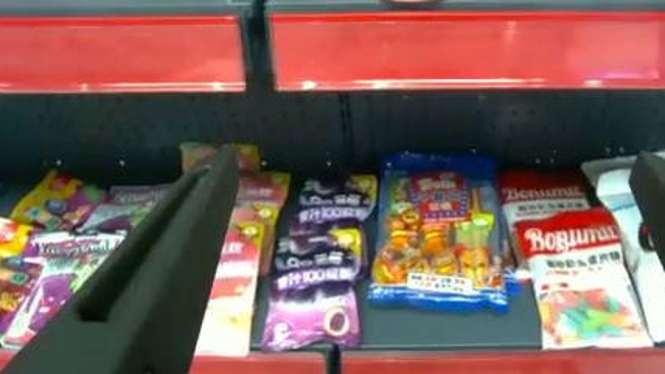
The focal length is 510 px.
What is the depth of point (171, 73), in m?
0.276
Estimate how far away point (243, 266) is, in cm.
61.1
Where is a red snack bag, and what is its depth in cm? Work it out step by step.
Pixel: (572, 242)
Edge pixels: (567, 214), (598, 347)
Apparent size = √((598 - 567)² + (347 - 214)²) = 137 px
Actual size ≈ 16.2 cm
Distance from the camera = focal length · actual size / apparent size = 510 · 16.2 / 137 = 60.3 cm
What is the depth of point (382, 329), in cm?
58.1
